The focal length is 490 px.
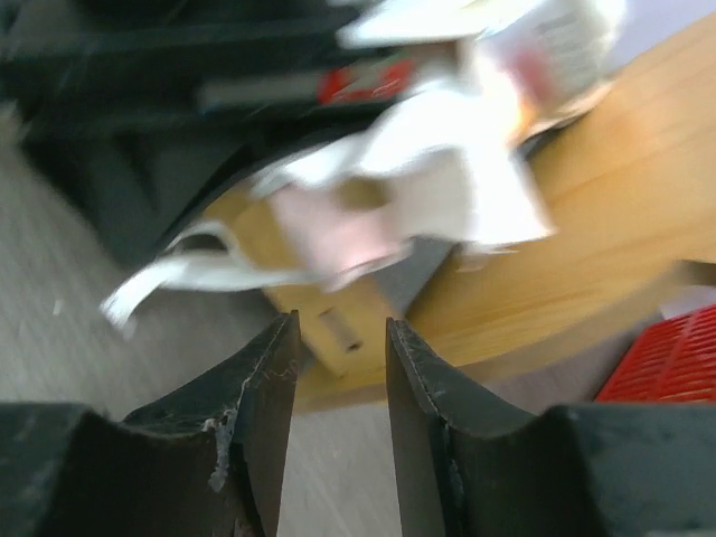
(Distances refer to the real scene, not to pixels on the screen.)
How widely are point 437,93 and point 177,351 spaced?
183mm

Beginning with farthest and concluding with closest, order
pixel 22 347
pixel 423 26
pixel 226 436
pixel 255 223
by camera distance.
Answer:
pixel 22 347 > pixel 255 223 > pixel 423 26 > pixel 226 436

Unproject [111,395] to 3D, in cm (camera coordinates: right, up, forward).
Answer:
(-11.2, -5.8, 21.6)

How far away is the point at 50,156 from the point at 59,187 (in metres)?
0.01

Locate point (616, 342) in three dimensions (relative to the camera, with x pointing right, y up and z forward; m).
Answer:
(0.266, -0.076, 0.498)

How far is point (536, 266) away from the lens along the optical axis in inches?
7.41

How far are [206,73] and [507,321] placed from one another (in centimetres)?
12.1

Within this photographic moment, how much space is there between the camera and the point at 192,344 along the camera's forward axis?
0.24m

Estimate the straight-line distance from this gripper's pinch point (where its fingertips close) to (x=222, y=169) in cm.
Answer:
6.2

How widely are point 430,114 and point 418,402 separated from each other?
0.07 metres

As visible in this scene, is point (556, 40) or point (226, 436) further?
point (556, 40)

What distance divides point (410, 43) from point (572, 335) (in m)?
0.09

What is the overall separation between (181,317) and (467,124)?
0.18 m

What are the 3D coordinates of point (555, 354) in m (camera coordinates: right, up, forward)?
(0.059, -0.026, 0.145)

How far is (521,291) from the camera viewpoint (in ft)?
0.59

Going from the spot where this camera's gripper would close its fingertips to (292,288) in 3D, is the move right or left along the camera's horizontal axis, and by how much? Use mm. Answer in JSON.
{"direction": "left", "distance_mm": 22}

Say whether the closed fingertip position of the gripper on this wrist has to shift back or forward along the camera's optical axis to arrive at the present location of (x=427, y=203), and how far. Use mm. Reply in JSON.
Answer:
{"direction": "back", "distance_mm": 25}

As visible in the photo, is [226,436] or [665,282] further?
[665,282]

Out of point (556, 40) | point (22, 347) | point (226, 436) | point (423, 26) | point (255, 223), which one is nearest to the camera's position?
point (226, 436)

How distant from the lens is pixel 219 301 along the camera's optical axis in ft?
0.85

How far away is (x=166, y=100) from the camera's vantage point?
114 millimetres

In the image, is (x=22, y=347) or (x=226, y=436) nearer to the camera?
(x=226, y=436)

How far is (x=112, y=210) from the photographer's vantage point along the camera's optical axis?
0.16 metres

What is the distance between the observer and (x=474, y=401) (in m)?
0.08

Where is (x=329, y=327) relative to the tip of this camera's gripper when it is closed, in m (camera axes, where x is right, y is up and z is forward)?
(-0.007, -0.008, 0.061)

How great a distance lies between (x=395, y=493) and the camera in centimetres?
28.8

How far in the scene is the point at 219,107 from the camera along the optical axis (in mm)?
116
